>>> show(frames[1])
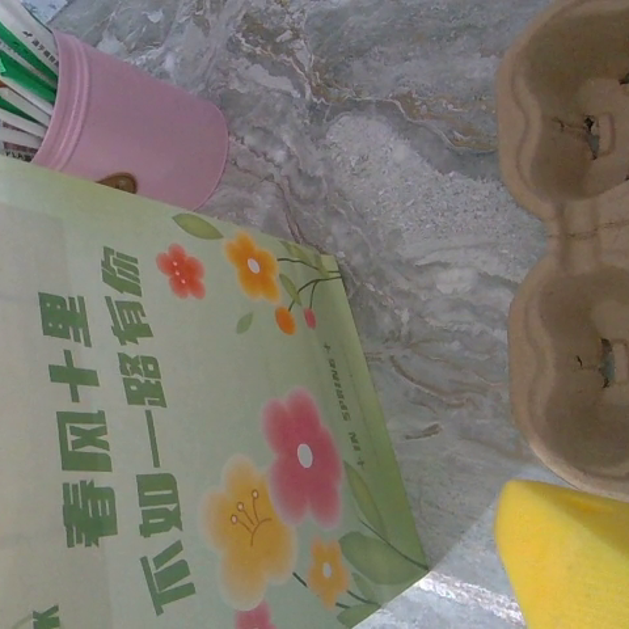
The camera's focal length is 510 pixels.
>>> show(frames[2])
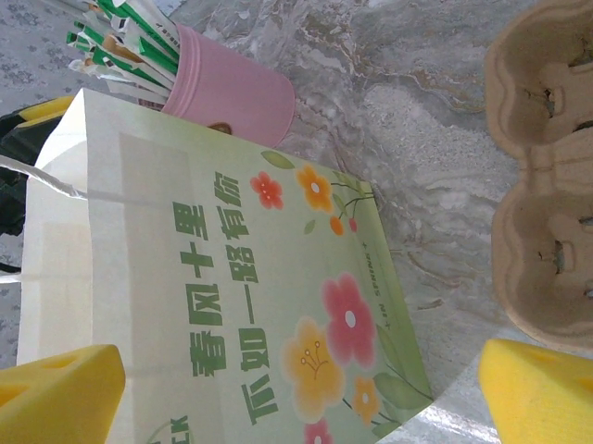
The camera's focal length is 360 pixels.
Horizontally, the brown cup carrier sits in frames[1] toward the right.
